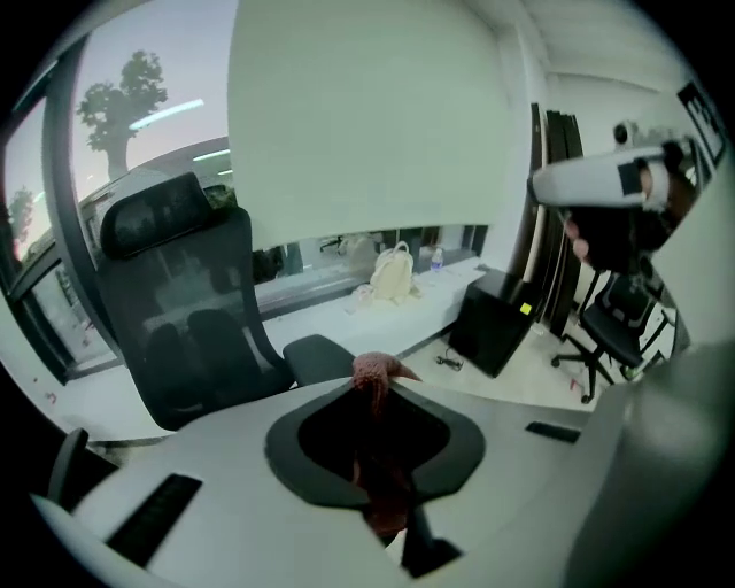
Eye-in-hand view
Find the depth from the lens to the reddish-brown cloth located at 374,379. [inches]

3.6 in

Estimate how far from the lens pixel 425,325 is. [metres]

0.995 m

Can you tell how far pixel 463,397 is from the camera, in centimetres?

7.0 cm

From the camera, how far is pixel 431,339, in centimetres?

113.7 cm

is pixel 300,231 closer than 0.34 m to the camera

no

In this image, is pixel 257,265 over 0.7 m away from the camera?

yes

